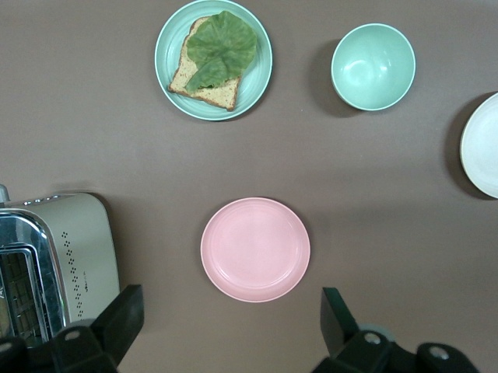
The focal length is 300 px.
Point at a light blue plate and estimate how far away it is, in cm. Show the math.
Position in the image: (175, 30)
Edges: (155, 60), (271, 60)
Apparent size = 271 - 155 = 116 px
Actual size: about 19.9 cm
Depth = focal length * actual size / apparent size = 300 * 19.9 / 116 = 51.5 cm
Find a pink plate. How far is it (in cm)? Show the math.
Position in the image: (254, 244)
Edges: (201, 249), (310, 249)
Apparent size = 310 - 201 = 109 px
Actual size: about 20.0 cm
Depth = focal length * actual size / apparent size = 300 * 20.0 / 109 = 55.0 cm
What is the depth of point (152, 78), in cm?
53.2
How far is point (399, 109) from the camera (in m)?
0.54
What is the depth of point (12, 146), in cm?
54.7
